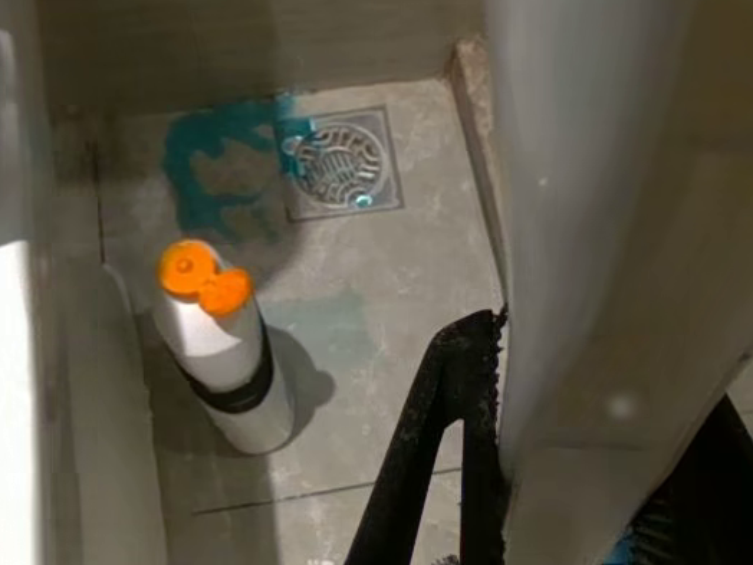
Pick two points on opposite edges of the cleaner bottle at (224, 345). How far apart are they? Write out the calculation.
Physical size ≈ 5.7 cm
Edges: (177, 362), (266, 331)
Apparent size = √((266 − 177)² + (362 − 331)²) = 94 px
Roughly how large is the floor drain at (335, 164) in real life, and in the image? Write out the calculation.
Physical size ≈ 9.3 cm
Edges: (289, 170), (393, 157)
Apparent size = √((393 − 289)² + (170 − 157)²) = 105 px
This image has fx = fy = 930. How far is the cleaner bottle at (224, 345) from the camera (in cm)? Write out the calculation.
Depth = focal length × physical size / apparent size = 930 × 5.7 / 94 = 56.4 cm
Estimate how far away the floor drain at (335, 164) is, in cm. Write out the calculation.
Depth = focal length × physical size / apparent size = 930 × 9.3 / 105 = 82.4 cm
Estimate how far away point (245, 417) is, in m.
0.636
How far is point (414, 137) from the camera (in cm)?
84.2
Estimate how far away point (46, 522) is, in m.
0.327
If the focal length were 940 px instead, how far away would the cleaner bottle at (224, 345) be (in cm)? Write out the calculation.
Depth = focal length × physical size / apparent size = 940 × 5.7 / 94 = 57.0 cm
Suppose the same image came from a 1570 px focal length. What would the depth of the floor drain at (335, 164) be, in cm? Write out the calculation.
Depth = focal length × physical size / apparent size = 1570 × 9.3 / 105 = 139.1 cm
